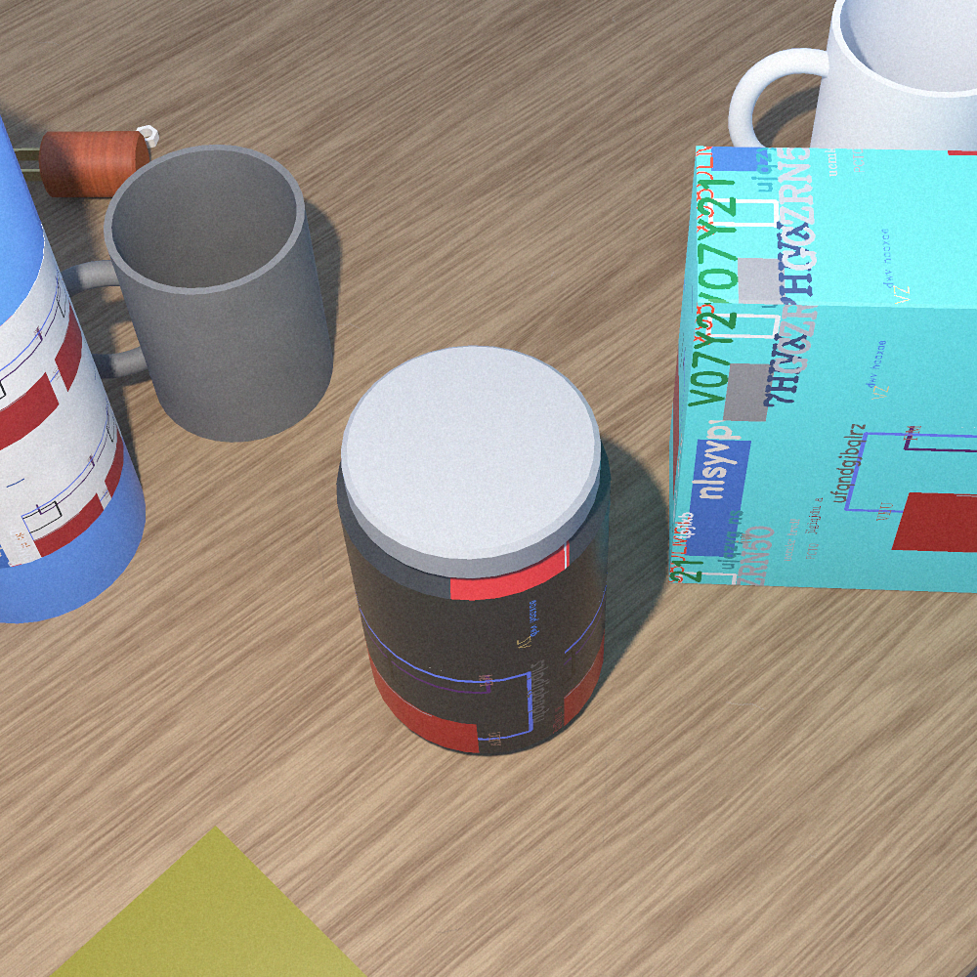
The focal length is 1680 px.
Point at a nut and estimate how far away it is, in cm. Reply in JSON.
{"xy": [150, 134], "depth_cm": 77.3}
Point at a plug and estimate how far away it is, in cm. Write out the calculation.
Location: (85, 161)
Edge pixels: (81, 131), (81, 196)
Apparent span = 196 - 131 = 65 px
True span ~ 2.8 cm
Distance = focal length * true span / apparent span = 1680 * 2.8 / 65 = 72.4 cm
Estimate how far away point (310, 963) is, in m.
0.56
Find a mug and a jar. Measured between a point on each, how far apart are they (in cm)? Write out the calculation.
Mug: pixel (230, 332), depth ~ 62.0 cm
Jar: pixel (478, 544), depth ~ 48.8 cm
Gap in the image plane ~ 11.8 cm
Depth gap = 62.0 - 48.8 = 13.2 cm
Straight-line distance = sqrt(gap in the image plane**2 + depth gap**2) = sqrt(11.8**2 + 13.2**2) = 17.7 cm
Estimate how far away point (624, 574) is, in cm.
63.6
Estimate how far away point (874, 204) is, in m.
0.51
